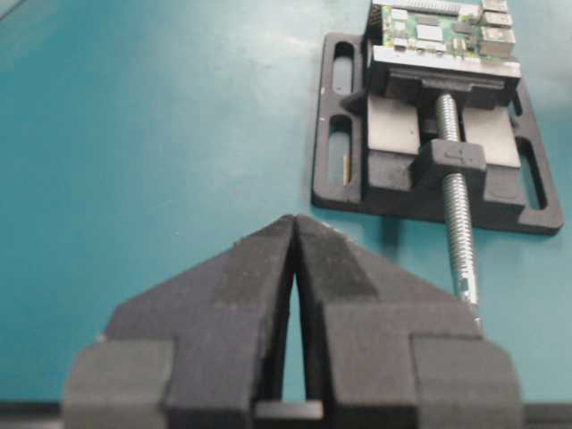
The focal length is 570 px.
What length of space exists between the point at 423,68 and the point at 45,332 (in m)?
0.29

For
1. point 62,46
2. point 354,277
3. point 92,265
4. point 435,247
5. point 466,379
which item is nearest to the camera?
point 466,379

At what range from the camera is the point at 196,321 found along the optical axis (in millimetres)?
80

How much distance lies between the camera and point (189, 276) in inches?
3.90

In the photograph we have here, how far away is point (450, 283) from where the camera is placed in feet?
1.12

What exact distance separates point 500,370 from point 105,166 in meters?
0.35

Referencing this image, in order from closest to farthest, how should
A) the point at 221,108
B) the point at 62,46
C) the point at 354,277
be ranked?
the point at 354,277 → the point at 221,108 → the point at 62,46

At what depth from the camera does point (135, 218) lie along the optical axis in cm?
35.5

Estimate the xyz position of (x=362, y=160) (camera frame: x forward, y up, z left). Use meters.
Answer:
(0.385, 0.034, -0.058)

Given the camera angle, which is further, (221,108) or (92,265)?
(221,108)

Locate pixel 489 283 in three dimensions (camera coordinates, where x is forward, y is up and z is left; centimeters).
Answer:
(34.4, -4.4, -12.9)

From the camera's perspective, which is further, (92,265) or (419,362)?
(92,265)

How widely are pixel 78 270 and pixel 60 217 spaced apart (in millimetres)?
42

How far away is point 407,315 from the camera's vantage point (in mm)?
79

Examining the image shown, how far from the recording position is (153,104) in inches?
16.76

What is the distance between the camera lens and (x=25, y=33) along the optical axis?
474 millimetres

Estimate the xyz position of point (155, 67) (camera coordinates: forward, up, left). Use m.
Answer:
(0.455, 0.115, 0.097)

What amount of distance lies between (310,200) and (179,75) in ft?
0.52

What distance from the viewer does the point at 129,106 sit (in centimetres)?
42.2

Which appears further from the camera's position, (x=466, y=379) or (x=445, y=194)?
(x=445, y=194)

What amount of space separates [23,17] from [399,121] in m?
0.34

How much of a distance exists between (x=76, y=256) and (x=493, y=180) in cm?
26.2

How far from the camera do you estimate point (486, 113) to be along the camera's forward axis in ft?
1.32
